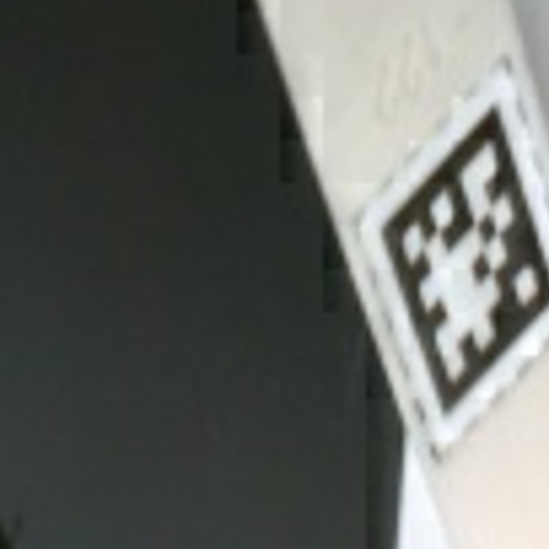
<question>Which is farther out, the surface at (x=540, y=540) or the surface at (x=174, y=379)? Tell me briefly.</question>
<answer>The surface at (x=174, y=379) is farther.</answer>
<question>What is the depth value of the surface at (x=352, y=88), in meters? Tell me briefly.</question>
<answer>The surface at (x=352, y=88) sits about 0.117m away.</answer>
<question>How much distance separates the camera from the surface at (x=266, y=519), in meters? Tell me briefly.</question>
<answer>Maybe 0.162m.</answer>
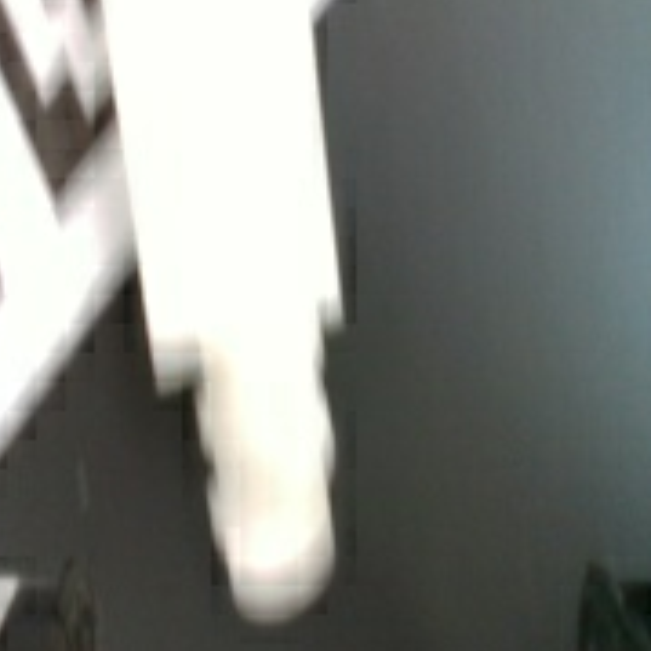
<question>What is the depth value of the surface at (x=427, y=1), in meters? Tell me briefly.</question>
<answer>The surface at (x=427, y=1) sits about 0.115m away.</answer>
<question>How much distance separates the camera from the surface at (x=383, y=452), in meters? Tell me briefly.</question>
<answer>Maybe 0.123m.</answer>
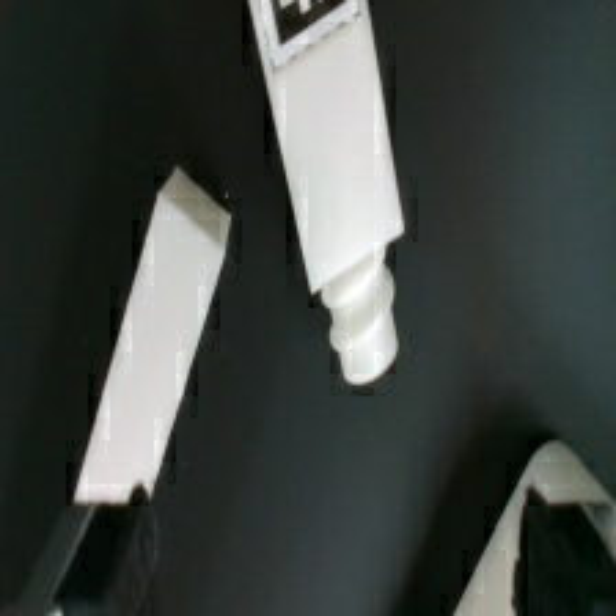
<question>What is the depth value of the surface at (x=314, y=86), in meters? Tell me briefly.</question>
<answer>The surface at (x=314, y=86) sits about 0.122m away.</answer>
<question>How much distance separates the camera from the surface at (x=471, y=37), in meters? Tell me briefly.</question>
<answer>Maybe 0.151m.</answer>
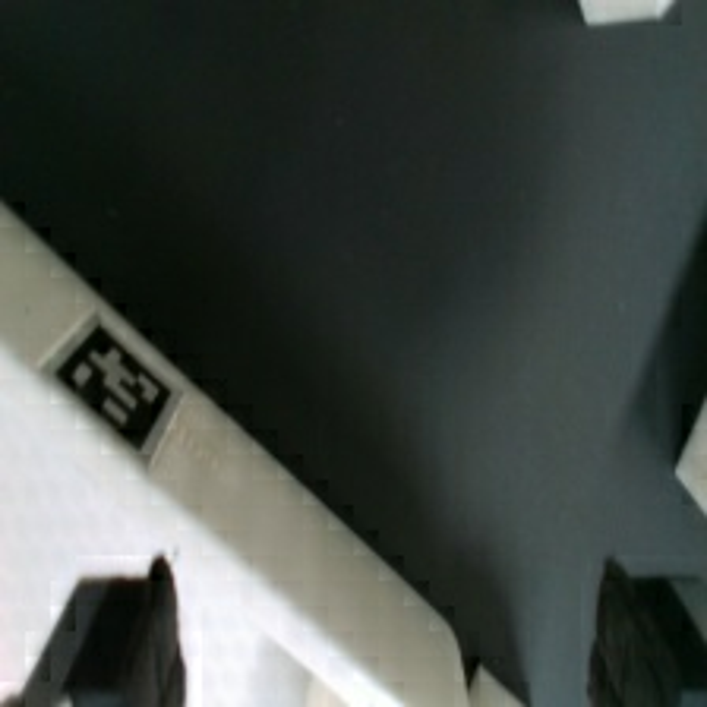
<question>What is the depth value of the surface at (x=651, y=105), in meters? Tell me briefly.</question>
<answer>The surface at (x=651, y=105) sits about 0.122m away.</answer>
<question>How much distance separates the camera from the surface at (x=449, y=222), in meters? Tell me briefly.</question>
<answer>Maybe 0.127m.</answer>
